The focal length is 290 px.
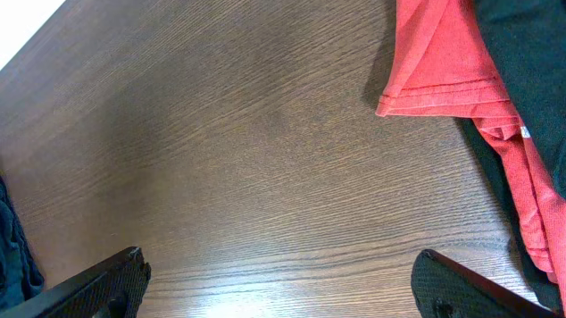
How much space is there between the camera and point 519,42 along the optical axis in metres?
0.17

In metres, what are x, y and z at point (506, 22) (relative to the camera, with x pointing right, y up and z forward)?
(0.129, 0.079, 0.167)

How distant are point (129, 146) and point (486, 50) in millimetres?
378

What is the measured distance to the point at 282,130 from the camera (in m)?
0.28

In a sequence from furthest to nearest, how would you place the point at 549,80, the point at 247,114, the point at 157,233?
the point at 157,233 → the point at 247,114 → the point at 549,80

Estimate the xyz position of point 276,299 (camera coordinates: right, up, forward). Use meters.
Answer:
(-0.007, -0.148, 0.304)

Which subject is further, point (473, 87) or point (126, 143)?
point (126, 143)

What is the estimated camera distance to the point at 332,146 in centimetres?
25.9

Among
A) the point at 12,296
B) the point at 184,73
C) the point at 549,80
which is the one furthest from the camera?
the point at 12,296

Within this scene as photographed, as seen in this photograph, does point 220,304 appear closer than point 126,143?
Yes

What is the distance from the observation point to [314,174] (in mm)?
269

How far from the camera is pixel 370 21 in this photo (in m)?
0.23

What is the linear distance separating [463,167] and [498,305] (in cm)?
18.4

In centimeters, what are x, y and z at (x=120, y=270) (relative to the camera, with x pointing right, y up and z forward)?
(-4.5, -3.1, 7.9)

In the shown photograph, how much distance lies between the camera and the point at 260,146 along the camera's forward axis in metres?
0.29

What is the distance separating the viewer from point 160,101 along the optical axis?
336mm

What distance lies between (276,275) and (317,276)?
0.04m

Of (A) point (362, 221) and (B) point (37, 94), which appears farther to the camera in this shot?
(B) point (37, 94)

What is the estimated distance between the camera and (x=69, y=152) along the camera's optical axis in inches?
16.59

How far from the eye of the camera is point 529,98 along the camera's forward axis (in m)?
0.17

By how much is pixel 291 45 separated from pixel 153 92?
0.18m

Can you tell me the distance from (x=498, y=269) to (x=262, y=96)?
0.787 feet

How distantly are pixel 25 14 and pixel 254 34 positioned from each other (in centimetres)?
34.3
